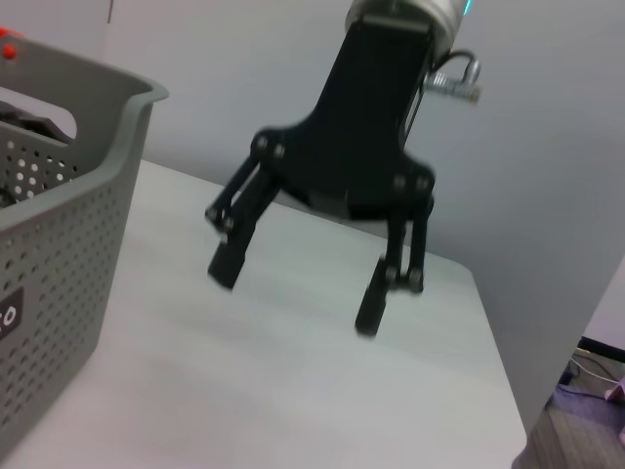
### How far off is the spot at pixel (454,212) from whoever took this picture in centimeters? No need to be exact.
About 86 centimetres from the camera.

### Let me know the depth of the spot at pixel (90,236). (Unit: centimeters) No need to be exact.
Approximately 33 centimetres.

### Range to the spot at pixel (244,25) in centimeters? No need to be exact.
About 81 centimetres.

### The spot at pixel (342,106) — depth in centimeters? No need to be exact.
Roughly 30 centimetres.

